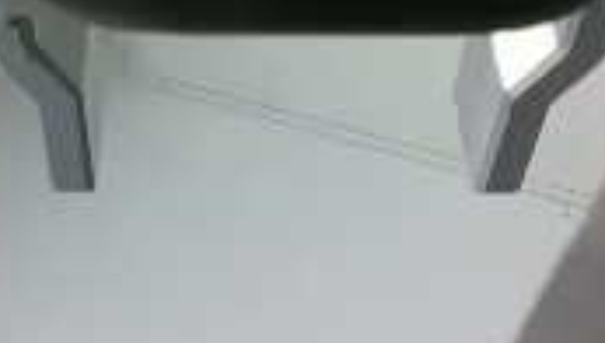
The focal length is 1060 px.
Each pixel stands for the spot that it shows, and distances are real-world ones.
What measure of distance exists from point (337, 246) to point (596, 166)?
388 millimetres

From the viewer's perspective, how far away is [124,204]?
1.633m

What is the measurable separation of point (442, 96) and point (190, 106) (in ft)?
1.554

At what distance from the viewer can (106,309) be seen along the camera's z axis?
1459mm

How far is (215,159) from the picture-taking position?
5.635 feet

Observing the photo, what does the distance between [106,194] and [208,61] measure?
30.1 cm

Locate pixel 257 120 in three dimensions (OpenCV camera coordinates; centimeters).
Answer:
(-7.7, -8.6, 180.5)

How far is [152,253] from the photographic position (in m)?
1.545

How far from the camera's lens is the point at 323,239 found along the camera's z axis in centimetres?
155.8

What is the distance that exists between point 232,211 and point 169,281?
172mm

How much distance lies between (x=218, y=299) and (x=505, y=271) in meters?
0.394

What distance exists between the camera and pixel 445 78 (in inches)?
61.78

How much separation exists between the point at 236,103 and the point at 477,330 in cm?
61.2

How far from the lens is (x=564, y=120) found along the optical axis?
5.115 feet

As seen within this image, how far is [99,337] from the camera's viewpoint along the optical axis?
4.649 feet

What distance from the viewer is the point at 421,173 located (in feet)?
5.498

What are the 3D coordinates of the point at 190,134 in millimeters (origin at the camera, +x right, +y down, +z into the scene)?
(-188, -61, 1779)

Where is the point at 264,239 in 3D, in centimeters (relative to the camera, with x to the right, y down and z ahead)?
(-5.7, 9.9, 156.1)
